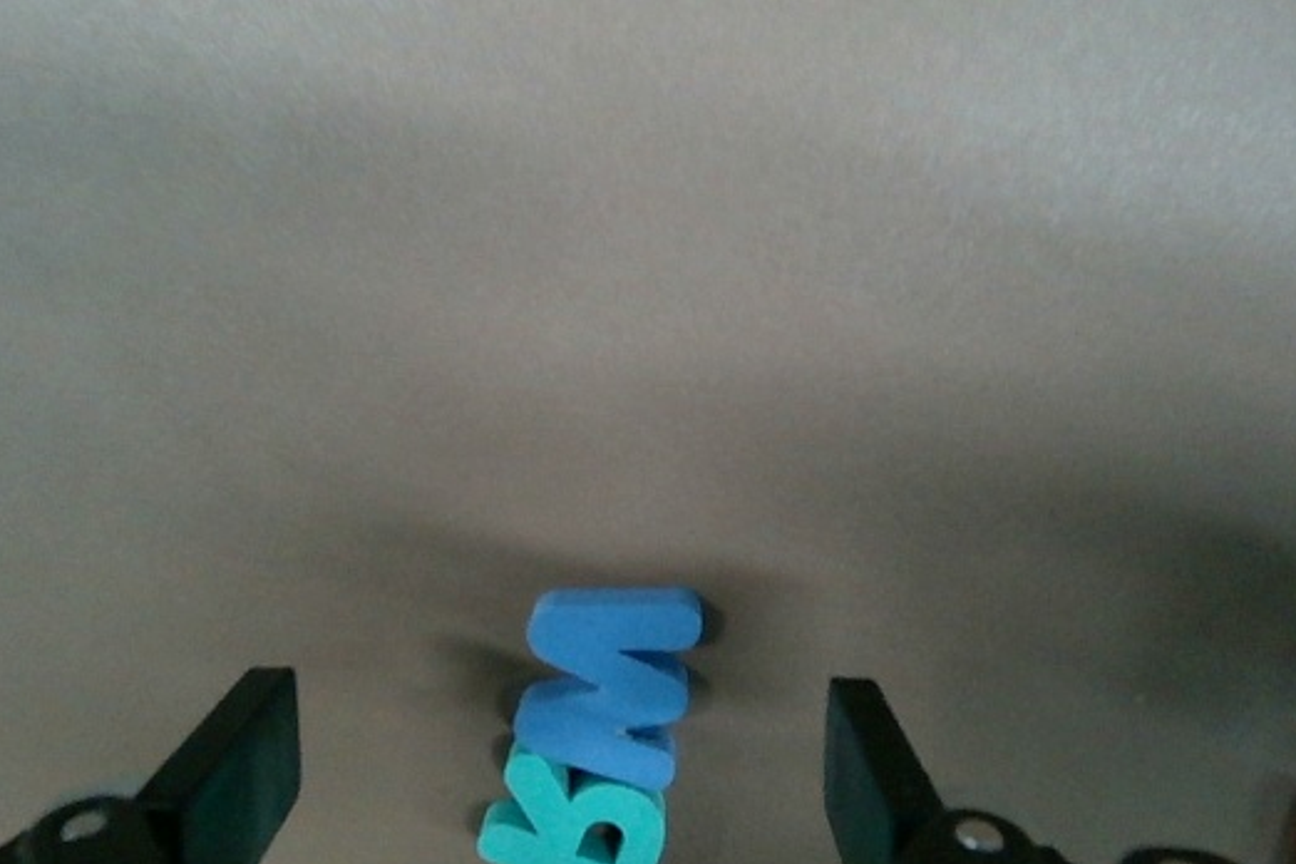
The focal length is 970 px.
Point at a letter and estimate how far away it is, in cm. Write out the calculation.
Location: (584, 837)
Edge pixels: (495, 802), (660, 858)
Size in the image = √((660 − 495)² + (858 − 802)²) = 174 px
Actual size ≈ 3.4 cm
Depth = focal length × actual size / size in the image = 970 × 3.4 / 174 = 19.0 cm
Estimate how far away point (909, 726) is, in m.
0.186
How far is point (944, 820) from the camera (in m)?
0.110
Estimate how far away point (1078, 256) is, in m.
0.168
